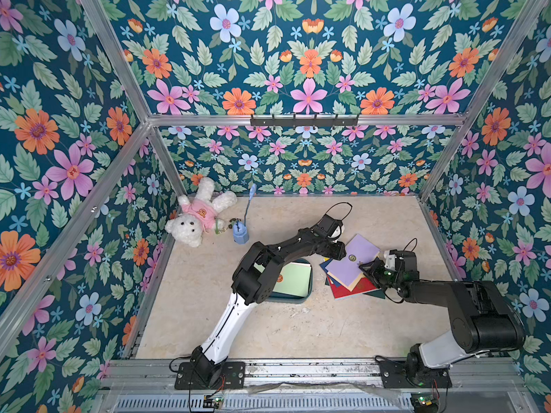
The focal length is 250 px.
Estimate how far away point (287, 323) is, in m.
0.854
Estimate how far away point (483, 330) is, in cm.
45.2
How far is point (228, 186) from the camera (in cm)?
121.9
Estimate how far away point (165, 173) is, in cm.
112.2
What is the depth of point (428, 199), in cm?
123.9
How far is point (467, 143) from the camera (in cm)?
96.8
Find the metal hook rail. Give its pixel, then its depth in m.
(314, 122), 0.939 m
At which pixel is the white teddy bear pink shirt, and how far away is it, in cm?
(195, 217), 101.9 cm
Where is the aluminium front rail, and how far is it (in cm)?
(345, 382), 74.5 cm
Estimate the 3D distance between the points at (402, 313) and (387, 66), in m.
0.825
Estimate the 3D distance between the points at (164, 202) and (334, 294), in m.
0.823
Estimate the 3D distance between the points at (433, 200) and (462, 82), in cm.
51.7
